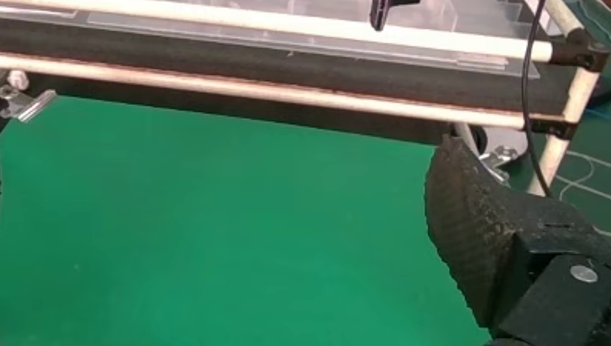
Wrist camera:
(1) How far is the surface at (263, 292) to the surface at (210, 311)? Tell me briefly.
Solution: 55 mm
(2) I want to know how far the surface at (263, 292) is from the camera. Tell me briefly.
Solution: Around 617 mm.
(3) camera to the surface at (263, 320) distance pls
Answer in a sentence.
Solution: The depth is 593 mm.
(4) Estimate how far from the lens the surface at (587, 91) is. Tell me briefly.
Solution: Depth: 995 mm.
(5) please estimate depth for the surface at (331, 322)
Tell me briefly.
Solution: 606 mm.
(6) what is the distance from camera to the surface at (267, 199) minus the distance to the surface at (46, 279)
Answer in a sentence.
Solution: The gap is 136 mm.
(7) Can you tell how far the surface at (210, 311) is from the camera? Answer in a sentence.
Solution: It's about 588 mm away.
